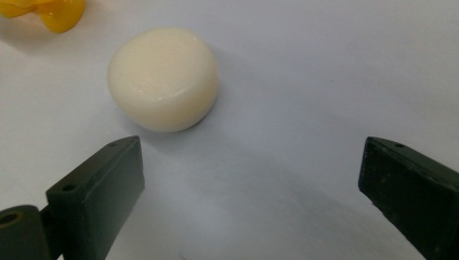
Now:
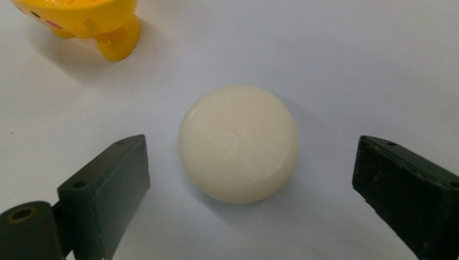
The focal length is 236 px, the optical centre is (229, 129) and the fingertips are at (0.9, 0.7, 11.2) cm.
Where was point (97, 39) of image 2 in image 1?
[40, 12]
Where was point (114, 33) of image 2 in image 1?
[55, 3]
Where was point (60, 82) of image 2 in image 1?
[6, 55]
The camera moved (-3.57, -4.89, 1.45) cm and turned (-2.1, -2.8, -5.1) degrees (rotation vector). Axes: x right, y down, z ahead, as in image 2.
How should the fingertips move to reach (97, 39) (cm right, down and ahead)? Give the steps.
Match in image 1: (40, 12)
Lens distortion: small
With the camera's turn undone = (40, 12) rotated by (2.1, 2.8, 5.1) degrees = (66, -10)
Disparity in y = -10 - 39 = -49 px
Pixels from centre = -10 - 129 = -139 px
Depth = (focal length · move down - pixels from centre · move ahead) / disparity = (236 · (-4.89) - (-139) · 1.45) / (-49) = (-1154.04 - (-201.55)) / (-49) = -952.49 / (-49) = 19.4 cm
Right of the camera = (x - centre x) · depth / focal length = (97 - 229) · 19.4 / 236 = -10.9 cm
Down from the camera = (y - centre y) · depth / focal length = (39 - 129) · 19.4 / 236 = -7.4 cm
From the fingertips = (right, down, depth) - fingertips = (-10.9, -7.4, 19.4) - (0.9, 0.7, 11.2) = (-11.8, -8.1, 8.2) cm
Between the fingers? no
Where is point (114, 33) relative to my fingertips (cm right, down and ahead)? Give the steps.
Match in image 1: (55, 3)
Lens distortion: small
With the camera's turn undone = (55, 3) rotated by (2.1, 2.8, 5.1) degrees = (81, -18)
Disparity in y = -18 - 33 = -51 px
Pixels from centre = -18 - 129 = -147 px
Depth = (focal length · move down - pixels from centre · move ahead) / disparity = (236 · (-4.89) - (-147) · 1.45) / (-51) = (-1154.04 - (-213.15)) / (-51) = -940.89 / (-51) = 18.4 cm
Right of the camera = (x - centre x) · depth / focal length = (114 - 229) · 18.4 / 236 = -9.0 cm
Down from the camera = (y - centre y) · depth / focal length = (33 - 129) · 18.4 / 236 = -7.5 cm
From the fingertips = (right, down, depth) - fingertips = (-9.0, -7.5, 18.4) - (0.9, 0.7, 11.2) = (-9.9, -8.2, 7.2) cm
Between the fingers? no
